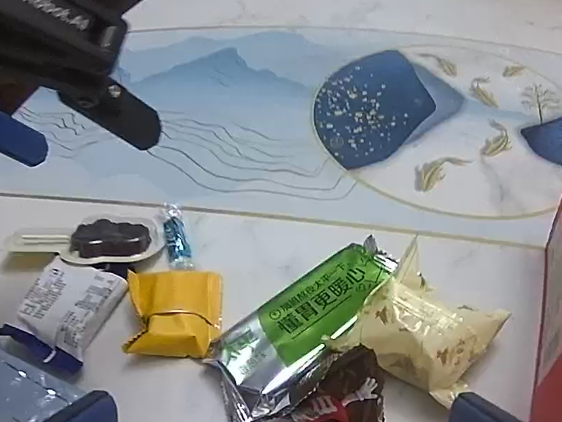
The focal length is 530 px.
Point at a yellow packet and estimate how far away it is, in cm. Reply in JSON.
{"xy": [174, 321], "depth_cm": 27.4}
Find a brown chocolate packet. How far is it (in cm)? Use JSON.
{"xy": [353, 415], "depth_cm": 22.7}
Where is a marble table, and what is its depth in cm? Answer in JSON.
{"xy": [227, 7], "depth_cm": 57.9}
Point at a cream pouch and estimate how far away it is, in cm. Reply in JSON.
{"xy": [430, 337], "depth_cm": 22.7}
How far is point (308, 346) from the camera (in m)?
0.26
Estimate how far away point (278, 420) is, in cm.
25.6
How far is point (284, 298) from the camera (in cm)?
27.7
